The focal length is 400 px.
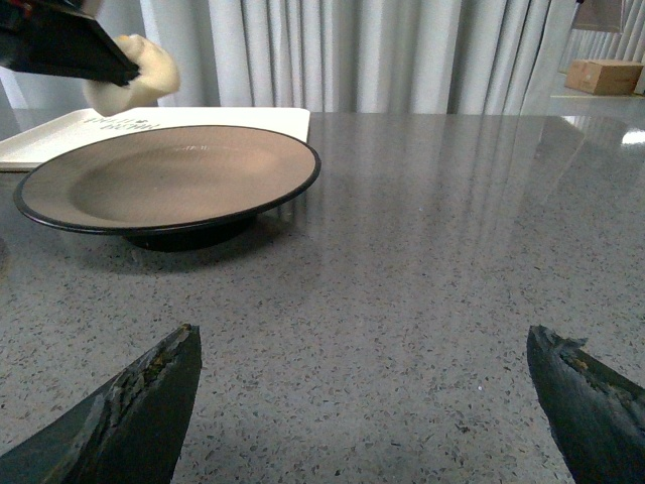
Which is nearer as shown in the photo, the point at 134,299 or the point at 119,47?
the point at 134,299

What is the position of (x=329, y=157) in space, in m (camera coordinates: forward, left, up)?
(0.486, -0.007, 0.108)

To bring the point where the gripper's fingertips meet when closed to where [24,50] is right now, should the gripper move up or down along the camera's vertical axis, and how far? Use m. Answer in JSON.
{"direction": "up", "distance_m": 0.135}

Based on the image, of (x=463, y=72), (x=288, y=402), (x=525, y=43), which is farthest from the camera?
(x=463, y=72)

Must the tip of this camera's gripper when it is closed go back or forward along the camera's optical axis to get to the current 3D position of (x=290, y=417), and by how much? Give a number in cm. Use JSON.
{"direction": "forward", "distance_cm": 7.5}

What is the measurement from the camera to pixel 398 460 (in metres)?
0.160

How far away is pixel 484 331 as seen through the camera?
226 millimetres

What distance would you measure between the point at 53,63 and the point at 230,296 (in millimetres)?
178

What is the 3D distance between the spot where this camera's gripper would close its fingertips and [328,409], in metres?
0.094

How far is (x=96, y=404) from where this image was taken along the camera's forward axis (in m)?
0.069

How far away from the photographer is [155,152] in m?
0.382

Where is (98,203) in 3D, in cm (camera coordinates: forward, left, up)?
(31.8, 17.9, 3.5)

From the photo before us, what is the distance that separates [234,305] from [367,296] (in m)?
0.082

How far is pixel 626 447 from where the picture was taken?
71 millimetres

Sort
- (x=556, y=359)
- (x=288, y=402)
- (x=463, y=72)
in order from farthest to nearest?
(x=463, y=72)
(x=288, y=402)
(x=556, y=359)

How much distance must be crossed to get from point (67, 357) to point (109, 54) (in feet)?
0.636

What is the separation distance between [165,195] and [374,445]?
10.94 inches

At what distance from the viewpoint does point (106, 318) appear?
23.1 cm

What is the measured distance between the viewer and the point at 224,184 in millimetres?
363

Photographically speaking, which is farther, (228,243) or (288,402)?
(228,243)

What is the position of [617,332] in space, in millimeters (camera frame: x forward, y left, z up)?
(227, -168, -49)

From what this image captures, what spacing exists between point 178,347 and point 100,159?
0.328 meters

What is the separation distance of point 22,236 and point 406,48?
0.615m

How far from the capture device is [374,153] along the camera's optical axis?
19.88 inches

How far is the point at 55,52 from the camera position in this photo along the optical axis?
0.240 meters

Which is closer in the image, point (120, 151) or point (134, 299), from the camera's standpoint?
point (134, 299)

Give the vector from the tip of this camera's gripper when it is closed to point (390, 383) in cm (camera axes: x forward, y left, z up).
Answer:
(9.3, -2.5, -4.3)
